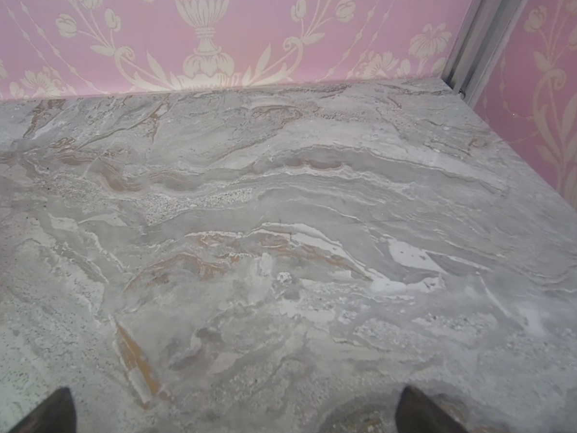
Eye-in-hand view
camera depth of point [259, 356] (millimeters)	182
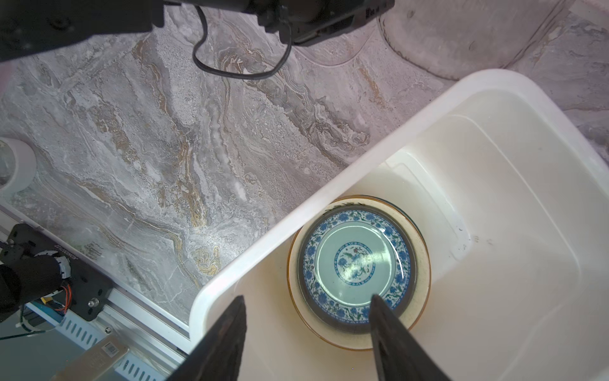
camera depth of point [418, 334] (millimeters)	284
